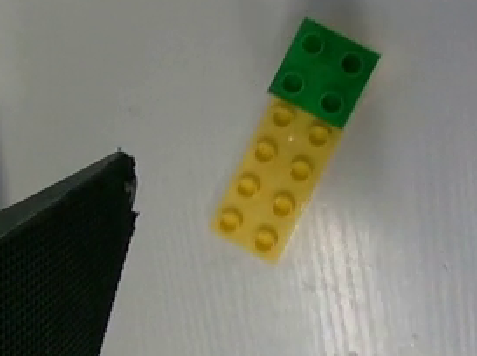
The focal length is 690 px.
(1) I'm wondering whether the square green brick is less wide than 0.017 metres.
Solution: no
